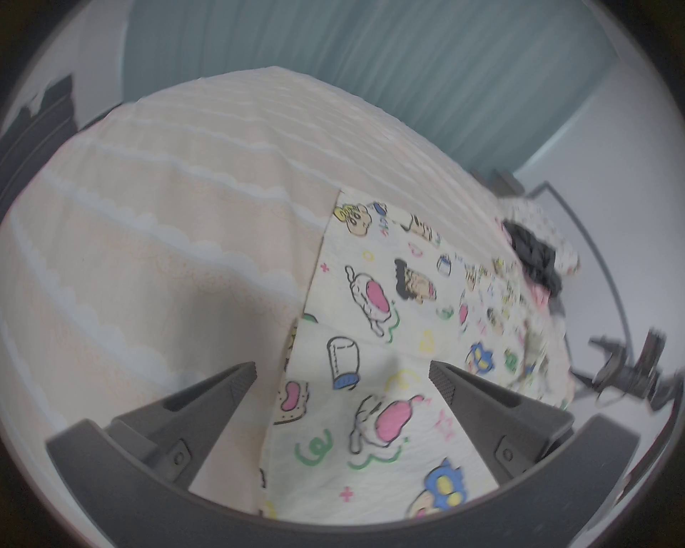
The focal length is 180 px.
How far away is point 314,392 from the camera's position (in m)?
0.089

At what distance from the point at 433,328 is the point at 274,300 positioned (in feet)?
0.485

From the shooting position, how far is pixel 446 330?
0.172 metres

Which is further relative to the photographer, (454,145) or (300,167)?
(454,145)

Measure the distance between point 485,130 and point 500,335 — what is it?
5.240ft

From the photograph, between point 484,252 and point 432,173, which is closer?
point 484,252

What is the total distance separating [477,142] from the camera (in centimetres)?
104.5

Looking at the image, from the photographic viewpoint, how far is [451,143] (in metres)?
1.086

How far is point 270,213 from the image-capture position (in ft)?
0.480

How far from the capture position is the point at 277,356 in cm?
9.9

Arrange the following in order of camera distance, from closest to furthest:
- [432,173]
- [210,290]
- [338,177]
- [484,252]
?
[210,290] < [338,177] < [484,252] < [432,173]

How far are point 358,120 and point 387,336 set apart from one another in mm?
549

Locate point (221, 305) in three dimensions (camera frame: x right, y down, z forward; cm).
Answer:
(-7.2, 1.9, 9.8)

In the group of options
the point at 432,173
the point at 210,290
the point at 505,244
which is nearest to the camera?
the point at 210,290

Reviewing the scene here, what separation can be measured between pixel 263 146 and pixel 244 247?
0.517ft

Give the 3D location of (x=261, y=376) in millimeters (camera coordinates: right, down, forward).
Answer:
(-45, 57, 89)

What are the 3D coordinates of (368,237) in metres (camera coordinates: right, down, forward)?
(0.026, -0.037, 0.185)

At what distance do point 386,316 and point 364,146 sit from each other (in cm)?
33.8

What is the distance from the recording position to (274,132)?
21.8 cm

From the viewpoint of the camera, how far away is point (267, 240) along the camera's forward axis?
0.132 meters

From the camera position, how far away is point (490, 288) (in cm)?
27.8

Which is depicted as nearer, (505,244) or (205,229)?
(205,229)

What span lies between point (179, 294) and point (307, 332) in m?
0.082
